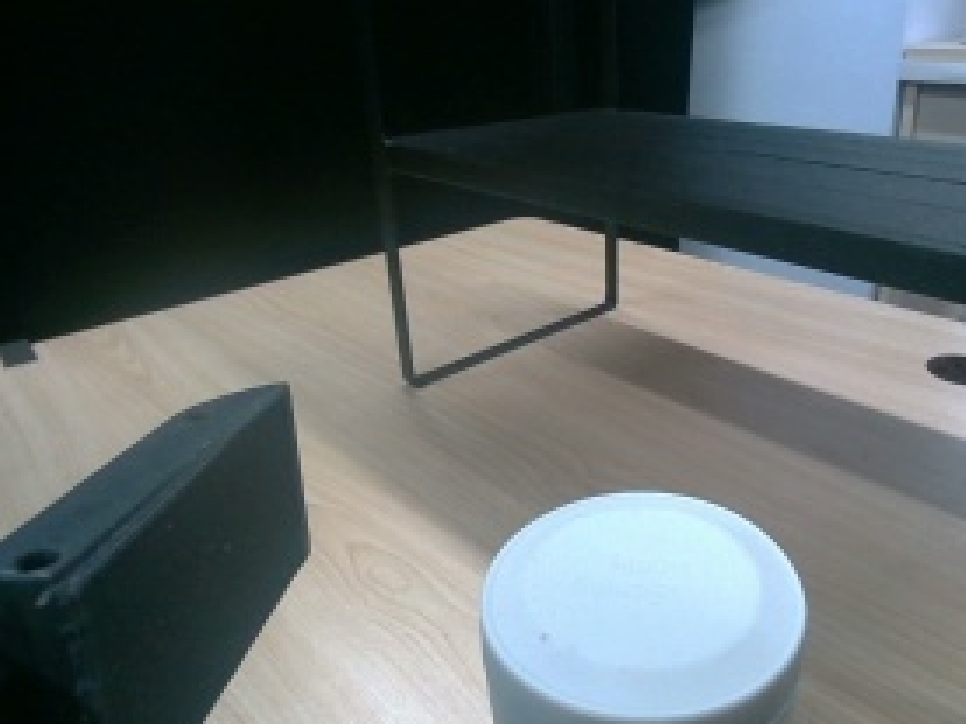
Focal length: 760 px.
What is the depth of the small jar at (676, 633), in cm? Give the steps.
Physical size ≈ 5.2 cm
Opposite edges: (481, 633), (803, 633)
Size in the image = 803 − 481 = 322 px
Distance = focal length × physical size ÷ size in the image = 760 × 5.2 ÷ 322 = 12.3 cm
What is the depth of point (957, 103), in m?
1.524
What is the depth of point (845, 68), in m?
1.646
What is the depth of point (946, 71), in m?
1.503
